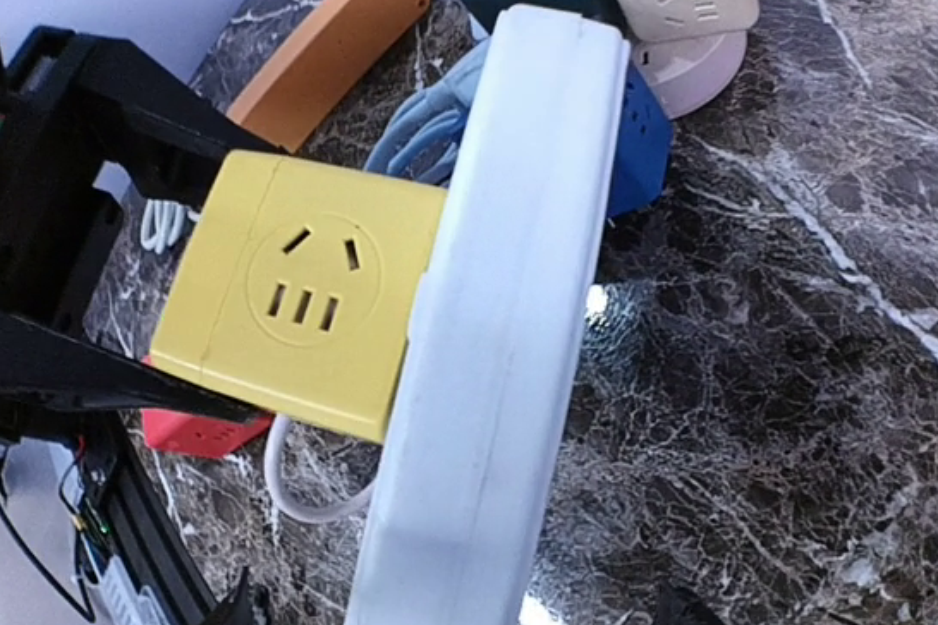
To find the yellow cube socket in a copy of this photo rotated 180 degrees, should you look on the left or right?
right
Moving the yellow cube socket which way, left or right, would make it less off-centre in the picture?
right
